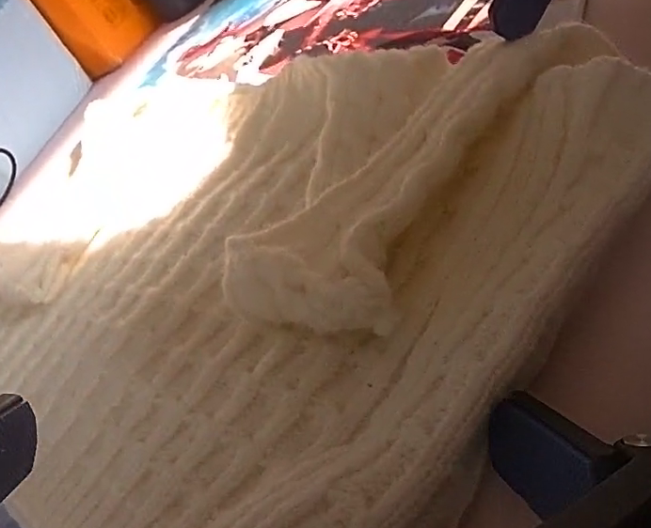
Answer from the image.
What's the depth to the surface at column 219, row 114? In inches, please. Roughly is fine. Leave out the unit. 13
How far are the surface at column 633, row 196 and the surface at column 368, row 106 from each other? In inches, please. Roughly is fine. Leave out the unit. 4
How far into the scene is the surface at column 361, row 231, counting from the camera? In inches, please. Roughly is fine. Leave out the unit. 7
